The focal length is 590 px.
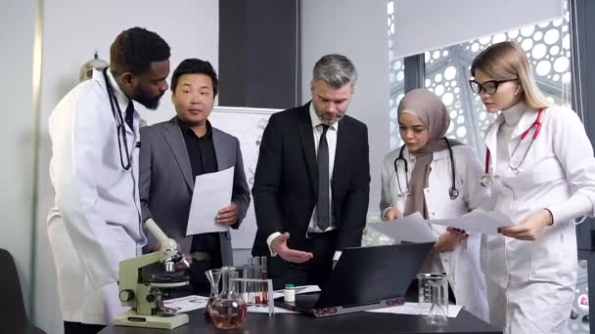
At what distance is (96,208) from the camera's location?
1.94m

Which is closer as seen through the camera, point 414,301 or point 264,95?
point 414,301

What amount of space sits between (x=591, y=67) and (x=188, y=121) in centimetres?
192

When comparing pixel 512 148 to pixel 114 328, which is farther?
pixel 512 148

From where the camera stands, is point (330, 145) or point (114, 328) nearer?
point (114, 328)

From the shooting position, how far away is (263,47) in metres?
4.23

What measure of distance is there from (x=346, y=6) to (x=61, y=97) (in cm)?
201

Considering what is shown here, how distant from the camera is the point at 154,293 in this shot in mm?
1678

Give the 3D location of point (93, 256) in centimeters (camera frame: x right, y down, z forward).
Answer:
(-68, 30, 196)

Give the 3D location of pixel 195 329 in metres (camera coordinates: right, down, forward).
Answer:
(-0.28, 0.44, 1.60)

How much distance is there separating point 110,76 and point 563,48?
2.10m

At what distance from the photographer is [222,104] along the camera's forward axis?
4254 mm

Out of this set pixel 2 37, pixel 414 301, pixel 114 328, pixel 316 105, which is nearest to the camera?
pixel 114 328

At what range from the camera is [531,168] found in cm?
214

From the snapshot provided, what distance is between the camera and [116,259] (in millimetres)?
1990

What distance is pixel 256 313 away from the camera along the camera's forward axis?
71.6 inches

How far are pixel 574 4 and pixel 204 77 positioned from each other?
1.81 m

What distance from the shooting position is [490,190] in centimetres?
235

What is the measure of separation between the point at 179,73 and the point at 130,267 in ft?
4.48

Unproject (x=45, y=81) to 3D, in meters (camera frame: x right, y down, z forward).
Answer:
(-1.68, -0.57, 3.92)

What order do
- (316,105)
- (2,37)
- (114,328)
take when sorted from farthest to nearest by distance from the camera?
(2,37) → (316,105) → (114,328)

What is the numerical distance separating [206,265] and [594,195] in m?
1.60

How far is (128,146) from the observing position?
2172 millimetres
